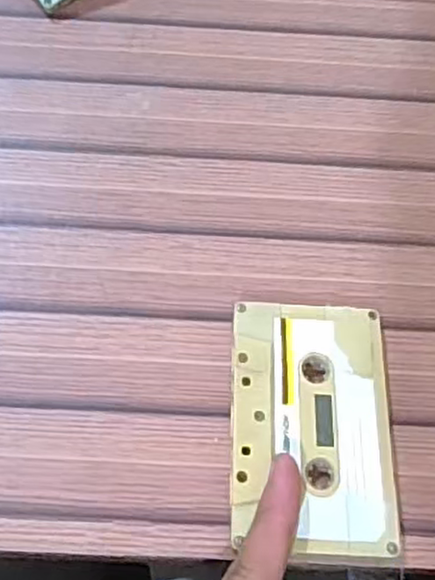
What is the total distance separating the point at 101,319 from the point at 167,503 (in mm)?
82

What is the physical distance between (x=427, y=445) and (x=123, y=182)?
0.595 ft

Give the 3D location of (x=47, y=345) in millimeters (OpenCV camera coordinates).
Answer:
(-74, 24, 283)

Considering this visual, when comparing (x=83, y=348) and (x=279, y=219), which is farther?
(x=279, y=219)

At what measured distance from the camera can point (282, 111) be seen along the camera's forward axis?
341 millimetres

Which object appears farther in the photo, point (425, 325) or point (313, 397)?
point (425, 325)

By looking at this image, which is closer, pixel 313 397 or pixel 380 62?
pixel 313 397

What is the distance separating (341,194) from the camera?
32.3 centimetres

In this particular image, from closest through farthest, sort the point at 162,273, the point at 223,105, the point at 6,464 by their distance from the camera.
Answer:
1. the point at 6,464
2. the point at 162,273
3. the point at 223,105

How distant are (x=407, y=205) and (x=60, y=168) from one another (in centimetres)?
17.1

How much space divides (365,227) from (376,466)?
11.3 cm

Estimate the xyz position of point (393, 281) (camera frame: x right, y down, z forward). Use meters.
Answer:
(0.081, -0.004, 0.307)

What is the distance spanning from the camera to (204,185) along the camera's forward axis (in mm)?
319

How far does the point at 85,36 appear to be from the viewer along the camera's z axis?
0.350 m

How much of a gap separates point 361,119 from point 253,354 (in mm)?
146

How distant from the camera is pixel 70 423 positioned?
27.4cm

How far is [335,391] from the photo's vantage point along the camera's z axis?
0.902ft

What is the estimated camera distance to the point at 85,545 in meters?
0.253

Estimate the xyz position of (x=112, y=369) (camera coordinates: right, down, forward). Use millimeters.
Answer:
(-45, 34, 282)

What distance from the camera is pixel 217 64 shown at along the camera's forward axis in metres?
0.352

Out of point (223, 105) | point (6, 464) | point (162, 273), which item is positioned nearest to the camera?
point (6, 464)

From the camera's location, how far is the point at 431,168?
0.333 meters

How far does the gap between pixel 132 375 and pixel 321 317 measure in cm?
8.5
